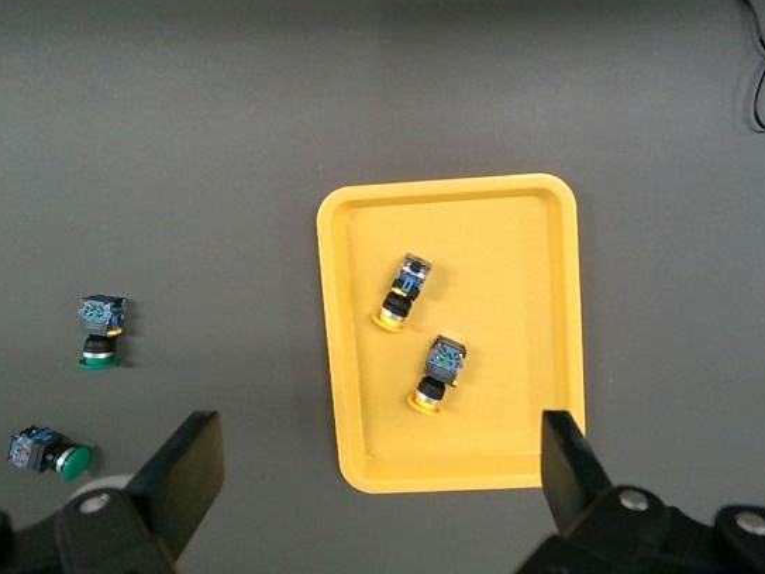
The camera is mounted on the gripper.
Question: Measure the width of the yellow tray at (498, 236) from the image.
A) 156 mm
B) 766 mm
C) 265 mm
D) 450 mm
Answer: C)

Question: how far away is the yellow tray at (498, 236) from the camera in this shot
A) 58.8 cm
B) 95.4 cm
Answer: A)

